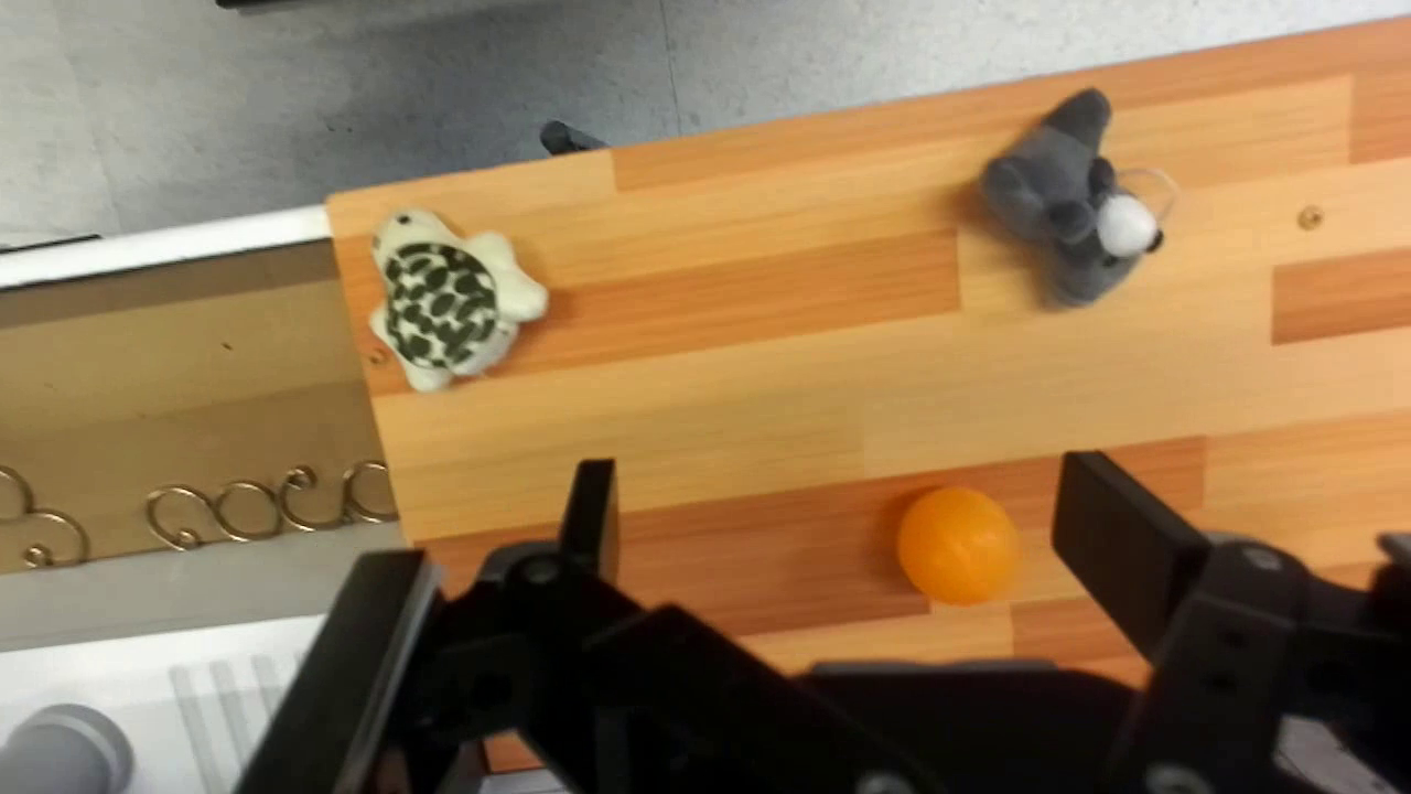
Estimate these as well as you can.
width of the orange ball: 0.042 m
the white spotted turtle plush width: 0.057 m
measured distance the grey plush toy at pixel (1055, 196) to the white spotted turtle plush at pixel (463, 296): 0.191 m
the white spotted turtle plush depth (from camera): 0.271 m
proximity winner the orange ball vs the grey plush toy at pixel (1055, 196): the grey plush toy
